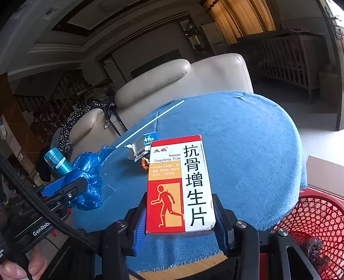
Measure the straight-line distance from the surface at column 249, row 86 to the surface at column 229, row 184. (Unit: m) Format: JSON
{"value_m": 0.868}
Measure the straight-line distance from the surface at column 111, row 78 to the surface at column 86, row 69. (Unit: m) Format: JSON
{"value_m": 1.088}
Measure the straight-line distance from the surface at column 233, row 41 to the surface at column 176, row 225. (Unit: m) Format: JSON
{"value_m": 4.510}
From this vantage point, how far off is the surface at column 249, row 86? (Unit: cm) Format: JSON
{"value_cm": 85.2}
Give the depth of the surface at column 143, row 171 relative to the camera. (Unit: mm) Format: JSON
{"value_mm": 422}
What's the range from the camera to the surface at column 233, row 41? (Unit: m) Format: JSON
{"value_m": 3.149}
